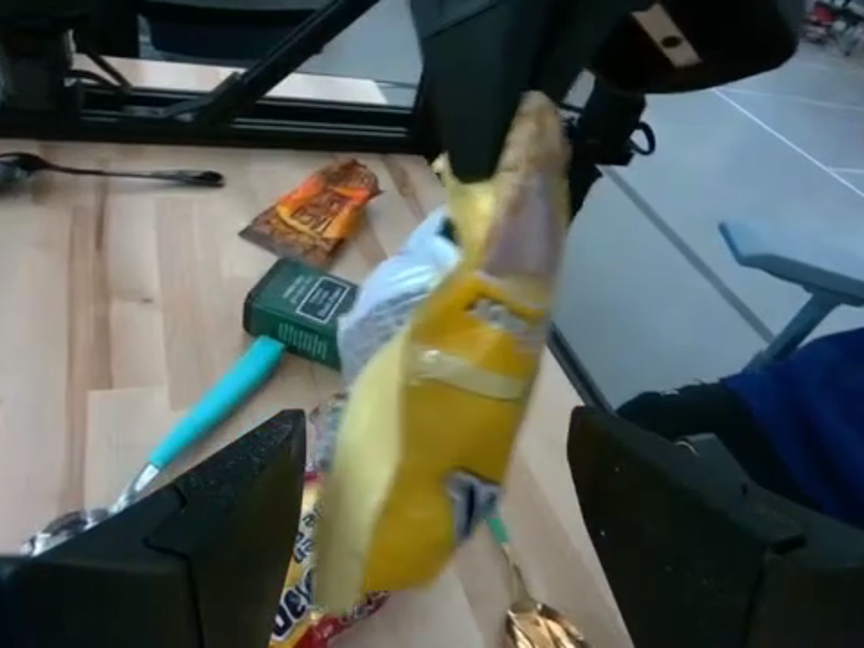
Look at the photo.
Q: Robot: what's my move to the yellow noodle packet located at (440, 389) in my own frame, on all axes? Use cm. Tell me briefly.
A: 0 cm left, 1 cm up and 0 cm back in the hand's frame.
